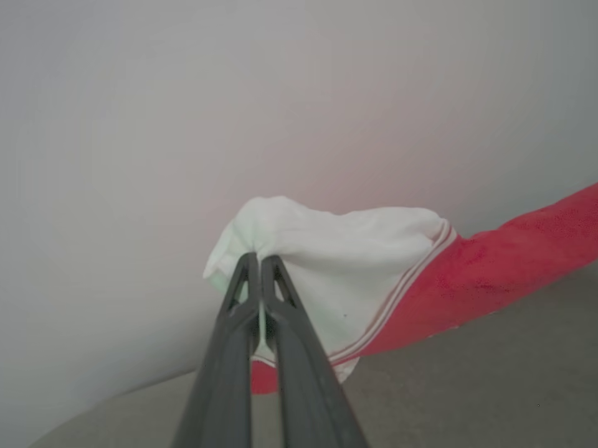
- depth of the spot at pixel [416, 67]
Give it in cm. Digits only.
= 31
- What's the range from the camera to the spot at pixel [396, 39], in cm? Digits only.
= 29
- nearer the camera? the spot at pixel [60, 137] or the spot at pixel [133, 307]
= spot at pixel [60, 137]
